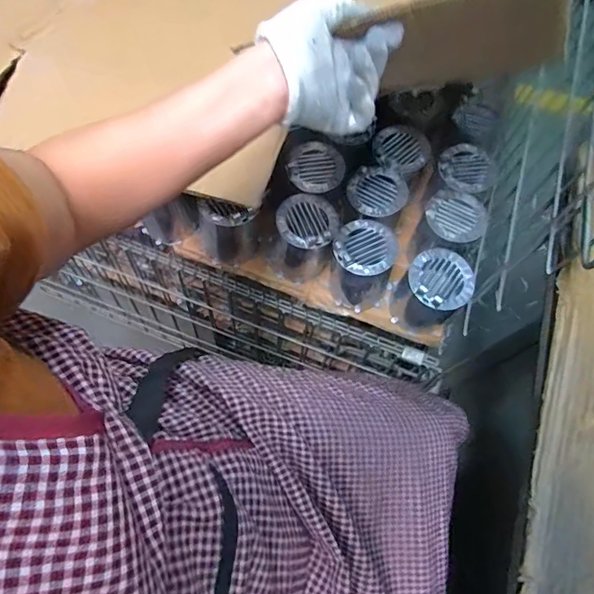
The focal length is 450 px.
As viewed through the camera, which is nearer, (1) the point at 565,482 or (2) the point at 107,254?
(1) the point at 565,482

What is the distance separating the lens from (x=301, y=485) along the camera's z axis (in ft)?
1.436

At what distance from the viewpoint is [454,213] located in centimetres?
63.5

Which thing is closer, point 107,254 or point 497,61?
point 497,61

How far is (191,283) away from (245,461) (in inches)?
19.42

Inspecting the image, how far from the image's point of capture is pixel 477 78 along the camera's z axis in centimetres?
70.0

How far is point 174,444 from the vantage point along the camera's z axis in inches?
14.20

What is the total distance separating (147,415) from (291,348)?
56.9 centimetres

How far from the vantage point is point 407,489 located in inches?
20.31

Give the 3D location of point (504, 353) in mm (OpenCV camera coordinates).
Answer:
(377, 104, 815)

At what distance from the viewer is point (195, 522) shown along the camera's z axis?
335mm

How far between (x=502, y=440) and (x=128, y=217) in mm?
677

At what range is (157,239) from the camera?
2.354ft

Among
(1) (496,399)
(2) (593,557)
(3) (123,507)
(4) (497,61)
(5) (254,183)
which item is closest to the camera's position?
(3) (123,507)

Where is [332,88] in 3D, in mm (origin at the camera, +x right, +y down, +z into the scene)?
(29, -169, 363)

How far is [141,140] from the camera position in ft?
1.108

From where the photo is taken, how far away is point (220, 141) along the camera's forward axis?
0.350 meters

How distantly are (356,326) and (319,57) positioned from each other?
445 mm

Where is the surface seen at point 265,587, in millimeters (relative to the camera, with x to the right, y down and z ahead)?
(-26, 241, 371)

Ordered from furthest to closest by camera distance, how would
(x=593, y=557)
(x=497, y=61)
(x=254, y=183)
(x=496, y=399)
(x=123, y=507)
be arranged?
1. (x=496, y=399)
2. (x=497, y=61)
3. (x=254, y=183)
4. (x=593, y=557)
5. (x=123, y=507)

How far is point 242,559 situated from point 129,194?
0.298 meters

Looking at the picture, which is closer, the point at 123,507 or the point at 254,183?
the point at 123,507

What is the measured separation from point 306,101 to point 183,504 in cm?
31.9
